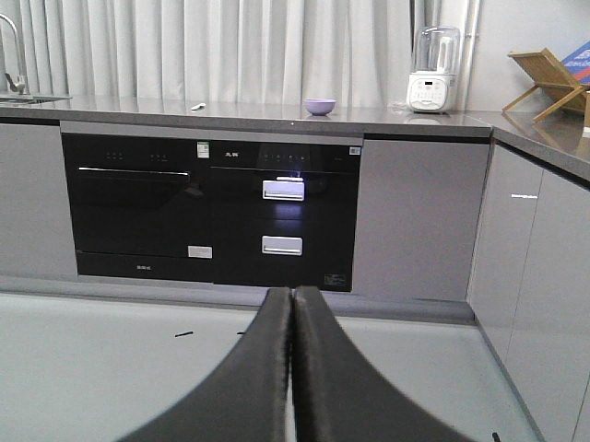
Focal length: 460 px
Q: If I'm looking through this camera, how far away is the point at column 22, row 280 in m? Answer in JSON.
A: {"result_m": 2.00}
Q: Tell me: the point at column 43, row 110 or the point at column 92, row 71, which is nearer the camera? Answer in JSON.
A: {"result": "point at column 43, row 110"}
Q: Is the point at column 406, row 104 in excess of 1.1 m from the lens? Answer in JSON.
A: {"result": true}
